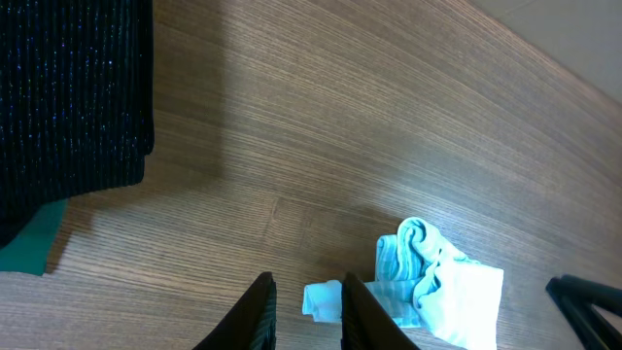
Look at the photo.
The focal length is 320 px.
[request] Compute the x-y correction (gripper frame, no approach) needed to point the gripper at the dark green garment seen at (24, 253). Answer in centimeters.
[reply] 19.1 centimeters left, 6.6 centimeters down
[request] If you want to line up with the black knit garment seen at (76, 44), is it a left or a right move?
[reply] Left
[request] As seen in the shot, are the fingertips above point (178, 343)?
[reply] Yes
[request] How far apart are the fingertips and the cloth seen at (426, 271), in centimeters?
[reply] 24.6 centimeters
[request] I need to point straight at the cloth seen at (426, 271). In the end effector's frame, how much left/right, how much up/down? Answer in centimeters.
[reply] 11.2 centimeters right, 14.6 centimeters down
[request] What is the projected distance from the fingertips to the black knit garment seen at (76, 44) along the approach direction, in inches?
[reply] 2.4 inches
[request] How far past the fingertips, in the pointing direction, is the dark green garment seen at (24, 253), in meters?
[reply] 0.093 meters
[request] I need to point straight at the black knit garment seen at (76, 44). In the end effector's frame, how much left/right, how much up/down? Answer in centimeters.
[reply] 9.1 centimeters left, 6.5 centimeters up
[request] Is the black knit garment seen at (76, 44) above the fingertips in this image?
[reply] Yes
